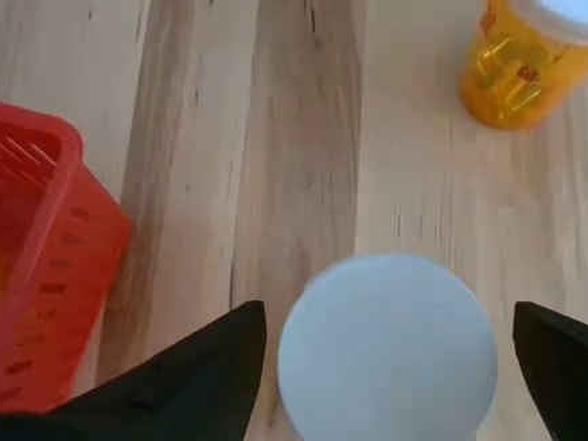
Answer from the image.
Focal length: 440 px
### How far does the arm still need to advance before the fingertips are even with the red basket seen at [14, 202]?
57 mm

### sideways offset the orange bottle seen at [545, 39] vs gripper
right 38 mm

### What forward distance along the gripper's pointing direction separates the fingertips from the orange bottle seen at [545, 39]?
27 mm

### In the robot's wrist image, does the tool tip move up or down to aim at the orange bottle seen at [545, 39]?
up

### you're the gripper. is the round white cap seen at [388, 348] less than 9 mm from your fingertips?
nope

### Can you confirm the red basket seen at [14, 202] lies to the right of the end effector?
nope

